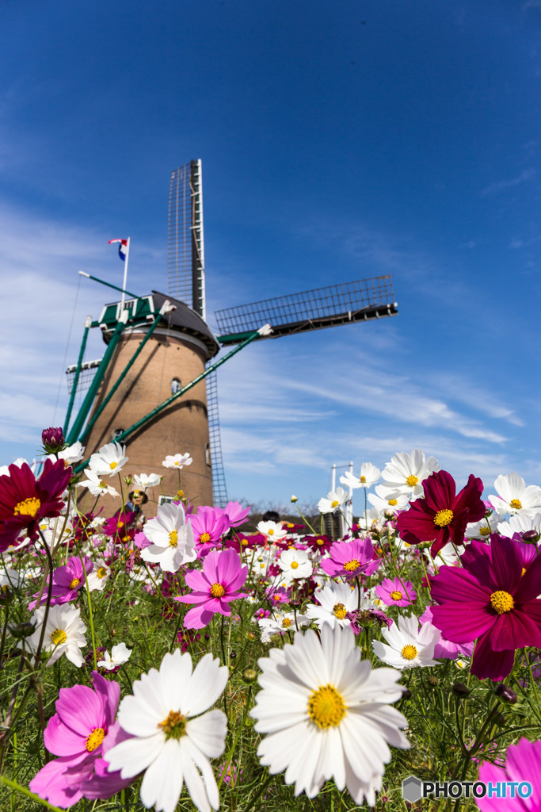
Give me the range from the camera to the white cosmos flower located at column 327, row 714. (Unit: cm) No need to be exact. Say it as you would aloud.
Answer: Twenty-five centimetres.
Judging by the image, how wide do you think the crimson cosmos flower located at column 442, row 511 is, in cm? No need to be exact. Say it as you would aloud.
Answer: Seven centimetres.
Which object, the crimson cosmos flower located at column 442, row 511 or the magenta cosmos flower located at column 78, row 743, has more distance to the camera?
Answer: The crimson cosmos flower.
